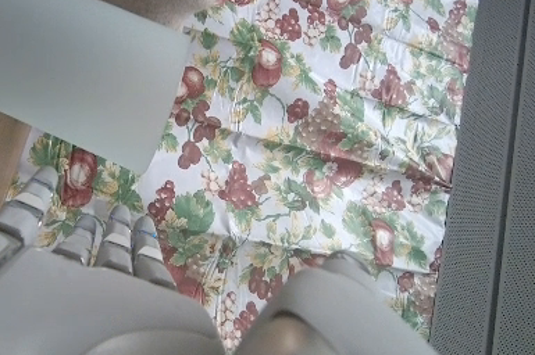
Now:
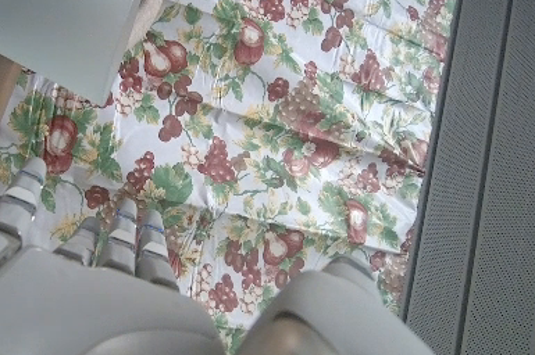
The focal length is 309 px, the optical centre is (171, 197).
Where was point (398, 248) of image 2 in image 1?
[426, 268]
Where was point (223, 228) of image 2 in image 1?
[246, 255]
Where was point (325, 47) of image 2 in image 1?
[344, 64]
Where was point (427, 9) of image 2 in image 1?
[447, 19]
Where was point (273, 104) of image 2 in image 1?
[292, 126]
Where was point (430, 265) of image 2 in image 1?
[454, 280]
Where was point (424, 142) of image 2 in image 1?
[450, 156]
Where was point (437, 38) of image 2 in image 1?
[458, 48]
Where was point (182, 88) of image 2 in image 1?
[200, 113]
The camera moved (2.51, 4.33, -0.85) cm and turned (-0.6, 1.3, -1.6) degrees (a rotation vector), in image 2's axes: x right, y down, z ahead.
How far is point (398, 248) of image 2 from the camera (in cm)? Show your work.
Match in image 1: (426, 268)
Lens distortion: small, but non-square pixels can throw off triangulation
Estimated depth: about 67.1 cm
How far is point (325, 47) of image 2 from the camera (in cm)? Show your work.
Match in image 1: (344, 64)
Lens distortion: small, but non-square pixels can throw off triangulation
Estimated depth: about 66.8 cm
